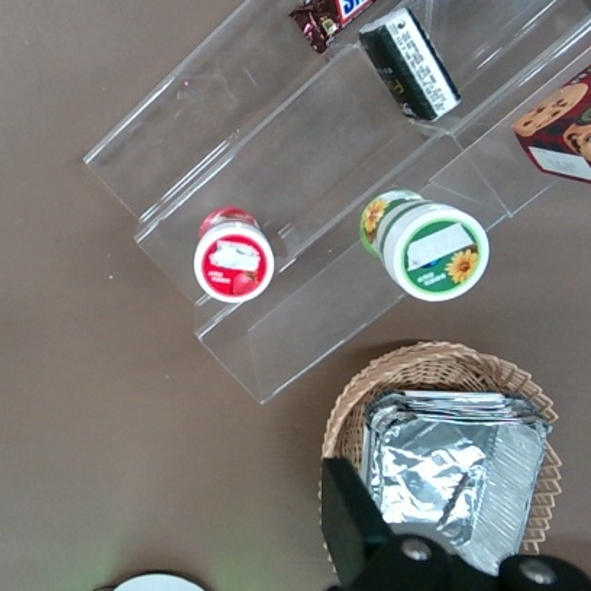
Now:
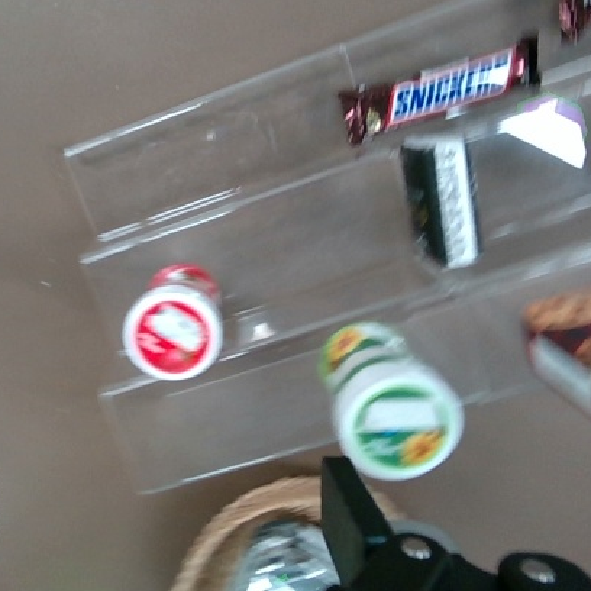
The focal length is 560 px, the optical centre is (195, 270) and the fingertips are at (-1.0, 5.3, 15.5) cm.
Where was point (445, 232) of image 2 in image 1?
[423, 90]
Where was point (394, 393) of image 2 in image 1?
[424, 230]
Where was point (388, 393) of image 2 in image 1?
[419, 232]
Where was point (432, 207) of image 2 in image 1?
[403, 74]
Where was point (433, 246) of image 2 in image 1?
[416, 108]
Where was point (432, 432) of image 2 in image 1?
[467, 247]
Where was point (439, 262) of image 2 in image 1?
[428, 118]
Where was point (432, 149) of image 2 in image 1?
[384, 25]
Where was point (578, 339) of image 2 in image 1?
[563, 126]
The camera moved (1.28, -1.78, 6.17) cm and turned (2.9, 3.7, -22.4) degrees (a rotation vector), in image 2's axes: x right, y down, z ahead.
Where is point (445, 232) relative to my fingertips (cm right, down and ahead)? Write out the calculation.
Same point in image 1: (423, 90)
Lens distortion: small
Without the rotation = (423, 90) rotated by (-2.9, -3.7, 22.4) degrees = (424, 214)
Disparity in x = 424 − 445 = -21 px
Pixels from centre = 424 − 195 = 229 px
Depth = (focal length × move right − pixels from centre × move ahead) ÷ disparity = (560 × 1.28 − 229 × 6.17) ÷ (-21) = (716.8 − 1412.93) ÷ (-21) = -696.13 ÷ (-21) = 33.1 cm
Right of the camera ≈ 14.9 cm
Down from the camera ≈ -2.2 cm
Offset = (right, down, depth) − fingertips = (14.9, -2.2, 33.1) − (-1.0, 5.3, 15.5) = (15.9, -7.5, 17.6) cm
Between the fingers? no
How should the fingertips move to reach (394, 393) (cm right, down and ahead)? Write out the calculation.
Same point in image 1: (424, 230)
Lens distortion: small
Without the rotation = (424, 230) rotated by (-2.9, -3.7, 22.4) degrees = (377, 340)
Disparity in y = 340 − 393 = -53 px
Pixels from centre = 340 − 270 = 70 px
Depth = (focal length × move down − pixels from centre × move ahead) ÷ disparity = (560 × (-1.78) − 70 × 6.17) ÷ (-53) = (-996.8 − 431.9) ÷ (-53) = -1428.7 ÷ (-53) = 27.0 cm
Right of the camera = (x − centre x) × depth ÷ focal length = (394 − 195) × 27.0 ÷ 560 = 9.6 cm
Down from the camera = (y − centre y) × depth ÷ focal length = (393 − 270) × 27.0 ÷ 560 = 5.9 cm
Offset = (right, down, depth) − fingertips = (9.6, 5.9, 27.0) − (-1.0, 5.3, 15.5) = (10.6, 0.6, 11.5) cm
Between the fingers? no
